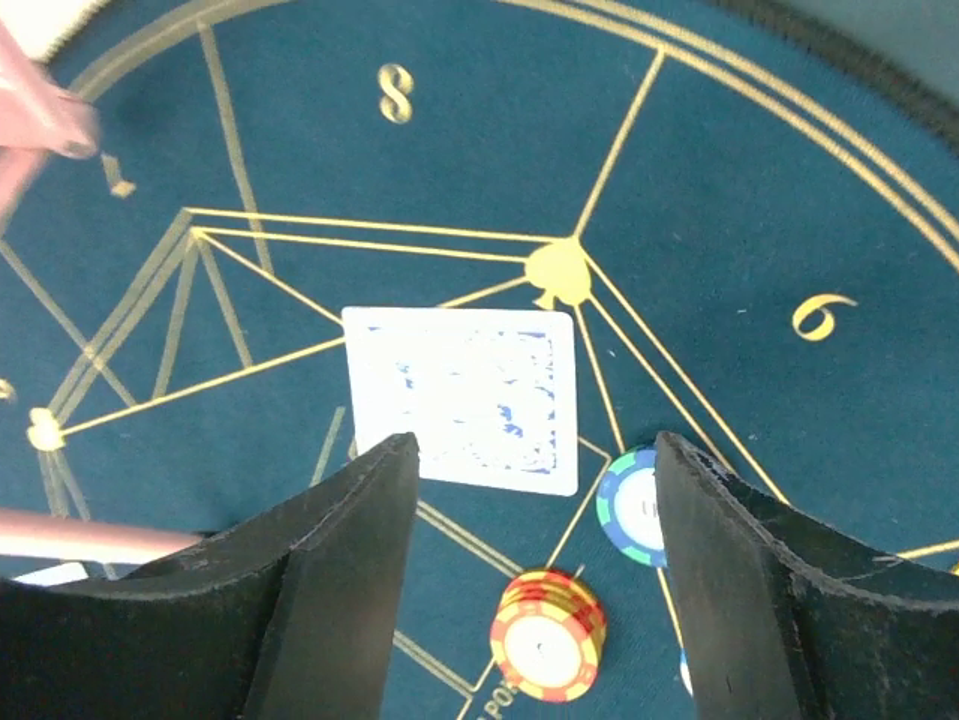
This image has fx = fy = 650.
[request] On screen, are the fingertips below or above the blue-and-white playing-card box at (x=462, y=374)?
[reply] In the frame, the fingertips are below the blue-and-white playing-card box at (x=462, y=374).
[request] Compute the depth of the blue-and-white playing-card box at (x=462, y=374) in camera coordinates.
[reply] 22.8 cm from the camera.
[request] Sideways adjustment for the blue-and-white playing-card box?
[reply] Probably 2.4 cm left.
